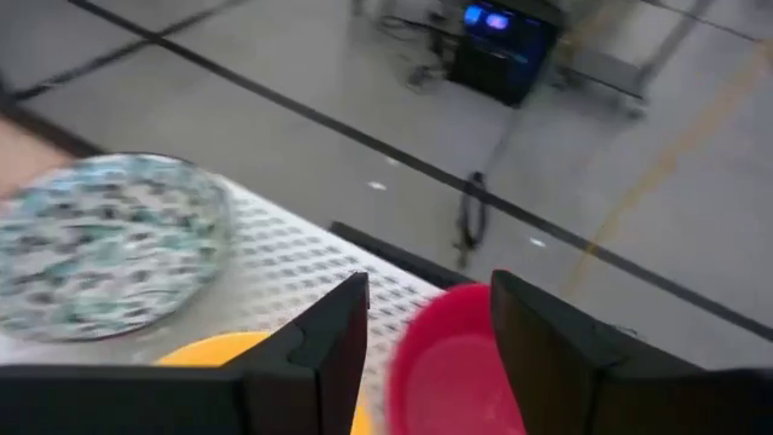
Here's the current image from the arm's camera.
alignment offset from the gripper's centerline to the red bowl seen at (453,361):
2.9 cm right, then 10.8 cm down.
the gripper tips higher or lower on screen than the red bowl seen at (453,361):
Higher.
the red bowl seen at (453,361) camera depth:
23.5 cm.
